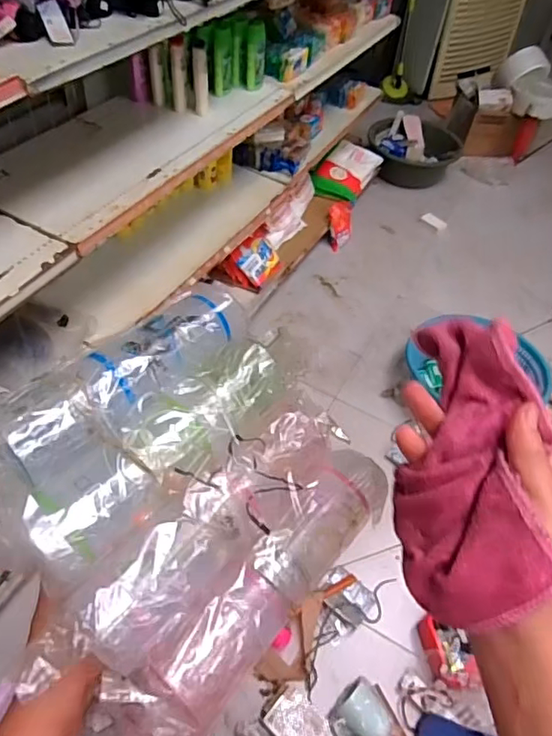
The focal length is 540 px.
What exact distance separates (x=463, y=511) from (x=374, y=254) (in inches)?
76.11

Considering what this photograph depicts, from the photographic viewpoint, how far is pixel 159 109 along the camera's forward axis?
140.4cm

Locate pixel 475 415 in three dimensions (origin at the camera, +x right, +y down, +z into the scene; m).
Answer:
(0.117, 0.028, 0.319)

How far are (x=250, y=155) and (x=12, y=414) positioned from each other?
61.22 inches

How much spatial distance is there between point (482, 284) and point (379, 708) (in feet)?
5.03

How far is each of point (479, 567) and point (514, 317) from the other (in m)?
1.89

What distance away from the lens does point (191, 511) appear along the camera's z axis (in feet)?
1.18

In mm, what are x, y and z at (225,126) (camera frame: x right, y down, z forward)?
(-127, -607, 1360)

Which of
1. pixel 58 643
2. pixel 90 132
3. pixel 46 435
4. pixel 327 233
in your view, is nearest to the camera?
pixel 58 643

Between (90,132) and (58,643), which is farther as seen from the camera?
(90,132)

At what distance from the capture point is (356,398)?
1727 mm

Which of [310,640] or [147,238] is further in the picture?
[147,238]

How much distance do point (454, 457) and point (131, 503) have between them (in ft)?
0.67

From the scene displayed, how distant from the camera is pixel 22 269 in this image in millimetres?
979

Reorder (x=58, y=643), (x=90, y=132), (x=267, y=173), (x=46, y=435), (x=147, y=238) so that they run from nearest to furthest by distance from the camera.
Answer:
(x=58, y=643)
(x=46, y=435)
(x=90, y=132)
(x=147, y=238)
(x=267, y=173)

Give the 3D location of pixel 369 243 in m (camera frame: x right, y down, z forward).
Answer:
(0.375, -0.501, 2.174)

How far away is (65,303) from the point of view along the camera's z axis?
124.1 cm

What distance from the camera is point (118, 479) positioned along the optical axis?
0.35m

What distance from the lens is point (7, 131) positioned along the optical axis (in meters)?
1.21

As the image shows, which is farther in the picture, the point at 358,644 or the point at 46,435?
the point at 358,644

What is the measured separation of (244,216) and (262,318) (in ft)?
1.18

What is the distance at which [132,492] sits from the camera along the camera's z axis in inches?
13.79

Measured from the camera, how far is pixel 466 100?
8.152 ft
